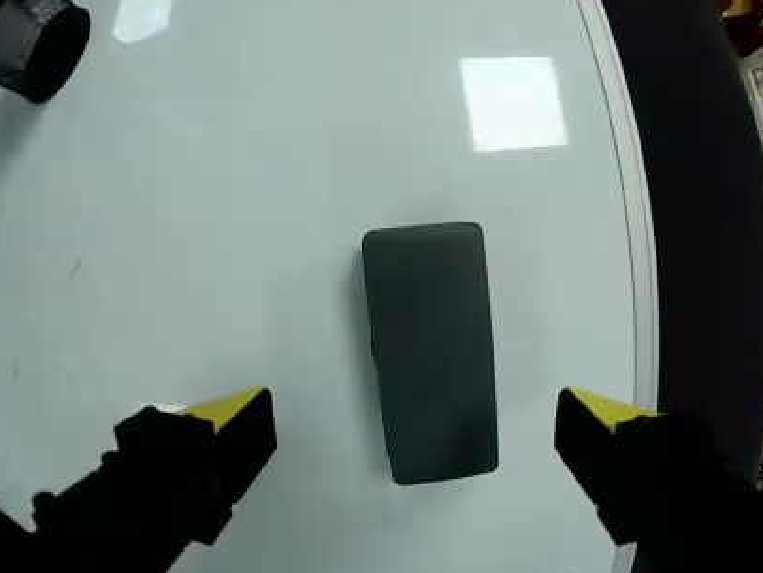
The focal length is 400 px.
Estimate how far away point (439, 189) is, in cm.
19.0
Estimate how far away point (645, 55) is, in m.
0.20
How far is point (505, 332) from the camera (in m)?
0.19
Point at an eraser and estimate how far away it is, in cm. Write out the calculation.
Pixel: (432, 347)
Endpoints: (373, 359), (491, 347)
Apparent size = sqrt((491 - 373)^2 + (359 - 347)^2) = 119 px
True size ≈ 4.6 cm
Distance = focal length * true size / apparent size = 400 * 4.6 / 119 = 15.5 cm
